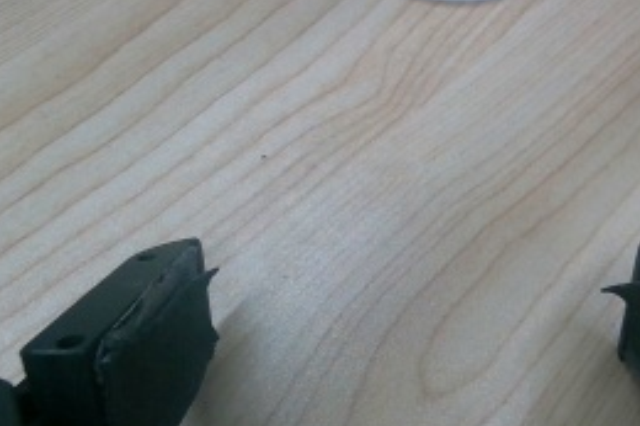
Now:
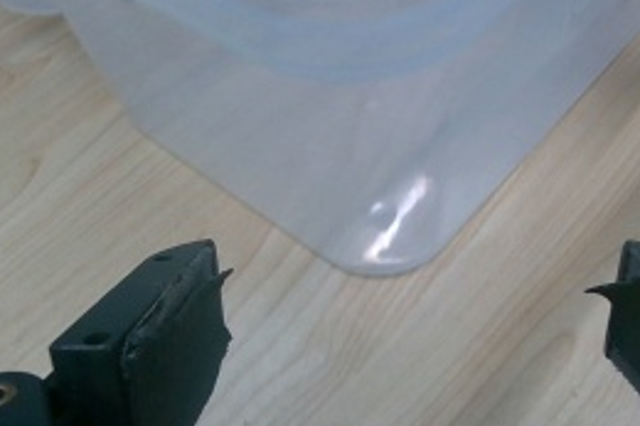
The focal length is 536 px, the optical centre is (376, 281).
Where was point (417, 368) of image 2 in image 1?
[504, 108]
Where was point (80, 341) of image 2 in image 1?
on the gripper
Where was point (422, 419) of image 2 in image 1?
[512, 167]
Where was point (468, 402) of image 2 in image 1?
[576, 152]
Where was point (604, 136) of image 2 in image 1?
out of view
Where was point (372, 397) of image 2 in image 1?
[443, 137]
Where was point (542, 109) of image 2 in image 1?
out of view
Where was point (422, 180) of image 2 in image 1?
out of view
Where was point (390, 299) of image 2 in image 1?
[466, 29]
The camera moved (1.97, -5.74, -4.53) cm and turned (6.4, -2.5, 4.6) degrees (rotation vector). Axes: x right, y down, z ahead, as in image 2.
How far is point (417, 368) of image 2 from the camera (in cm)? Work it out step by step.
Same point in image 1: (504, 108)
Lens distortion: small
Corrected for the turn = (504, 108) rotated by (-6.4, 2.5, -4.6) degrees = (513, 160)
Disparity in y = 160 - 368 = -208 px
Pixels from centre = 160 - 281 = -121 px
Depth = (focal length * move down - pixels from centre * move ahead) / disparity = (536 * (-5.74) - (-121) * (-4.53)) / (-208) = (-3076.64 - 548.13) / (-208) = -3624.77 / (-208) = 17.4 cm
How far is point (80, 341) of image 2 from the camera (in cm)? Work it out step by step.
Same point in image 1: it moves with the camera, so can't triangulate
Depth ≈ 7.1 cm
